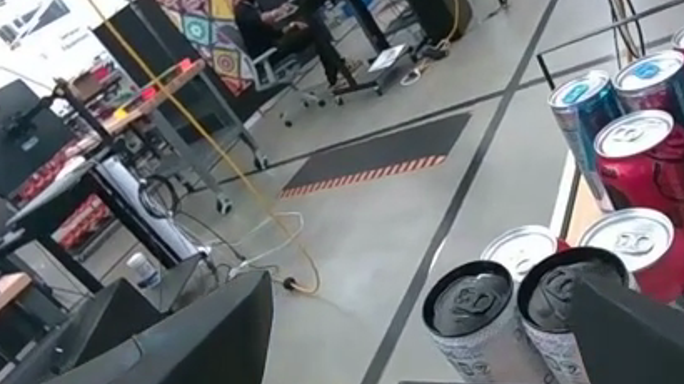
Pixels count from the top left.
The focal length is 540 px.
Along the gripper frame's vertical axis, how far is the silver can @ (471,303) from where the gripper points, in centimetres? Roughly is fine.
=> down: 10
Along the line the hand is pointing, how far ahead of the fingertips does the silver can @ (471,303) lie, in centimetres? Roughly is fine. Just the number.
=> 16
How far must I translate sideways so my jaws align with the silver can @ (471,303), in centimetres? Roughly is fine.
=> right: 4
